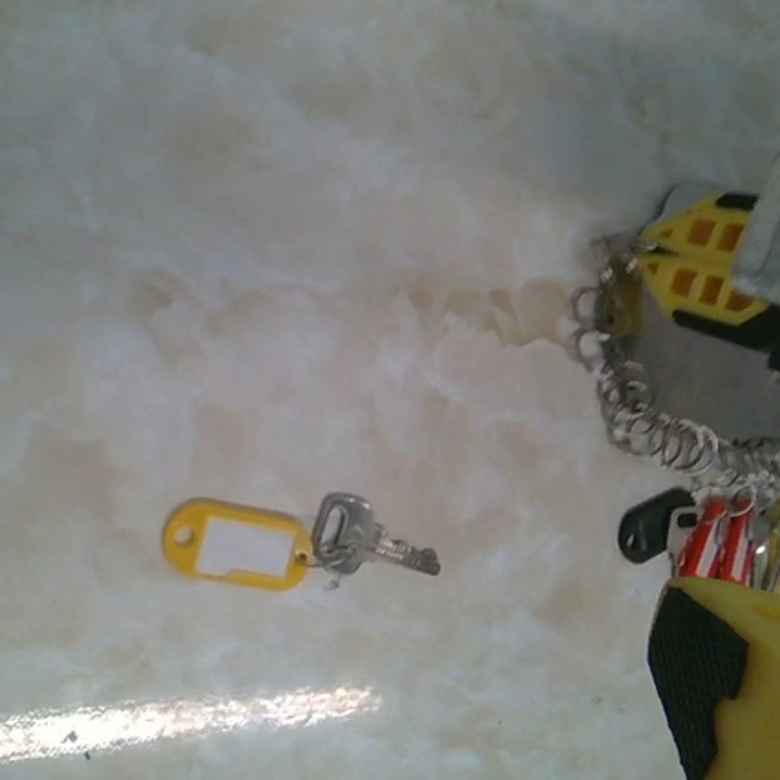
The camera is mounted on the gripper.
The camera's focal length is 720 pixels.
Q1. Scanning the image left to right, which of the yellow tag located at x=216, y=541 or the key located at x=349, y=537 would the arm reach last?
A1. the key

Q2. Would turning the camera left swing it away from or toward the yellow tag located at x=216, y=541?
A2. toward

